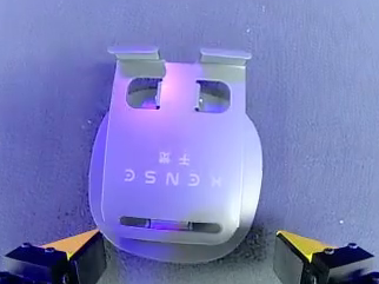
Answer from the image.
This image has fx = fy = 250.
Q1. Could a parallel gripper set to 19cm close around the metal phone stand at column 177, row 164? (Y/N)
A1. Y.

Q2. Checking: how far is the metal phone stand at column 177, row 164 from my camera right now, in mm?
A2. Somewhere near 99mm.

